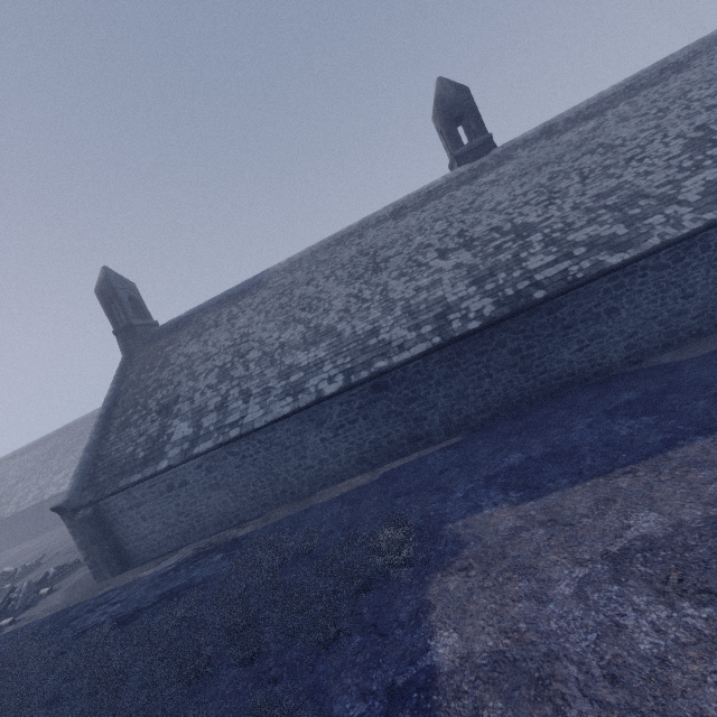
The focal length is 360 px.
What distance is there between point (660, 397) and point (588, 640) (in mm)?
6332

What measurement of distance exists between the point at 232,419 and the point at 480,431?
8273 millimetres

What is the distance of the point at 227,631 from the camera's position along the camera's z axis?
677cm

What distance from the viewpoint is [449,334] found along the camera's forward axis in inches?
427

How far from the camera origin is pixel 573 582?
473 cm

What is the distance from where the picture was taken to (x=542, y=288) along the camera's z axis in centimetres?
1044

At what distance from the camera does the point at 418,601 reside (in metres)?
5.60

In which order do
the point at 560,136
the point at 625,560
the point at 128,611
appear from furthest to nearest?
1. the point at 560,136
2. the point at 128,611
3. the point at 625,560

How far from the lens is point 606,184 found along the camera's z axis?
39.5 ft

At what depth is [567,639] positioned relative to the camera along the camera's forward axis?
409 centimetres

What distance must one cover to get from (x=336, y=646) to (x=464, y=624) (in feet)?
6.67

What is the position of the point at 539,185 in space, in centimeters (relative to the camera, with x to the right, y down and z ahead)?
(681, -652, 1350)

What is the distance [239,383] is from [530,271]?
423 inches

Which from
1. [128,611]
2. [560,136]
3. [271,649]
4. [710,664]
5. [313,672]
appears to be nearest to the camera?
[710,664]

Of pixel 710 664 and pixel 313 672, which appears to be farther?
pixel 313 672

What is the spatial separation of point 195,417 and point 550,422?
1187cm

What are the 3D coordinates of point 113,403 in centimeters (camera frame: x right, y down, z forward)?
(-1116, 207, 1634)

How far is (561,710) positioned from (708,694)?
1241 mm

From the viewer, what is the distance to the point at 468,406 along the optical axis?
436 inches

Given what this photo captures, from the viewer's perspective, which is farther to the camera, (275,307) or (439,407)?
(275,307)

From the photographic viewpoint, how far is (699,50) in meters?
14.3

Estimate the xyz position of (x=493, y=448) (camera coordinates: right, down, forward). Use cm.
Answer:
(352, 235, 934)
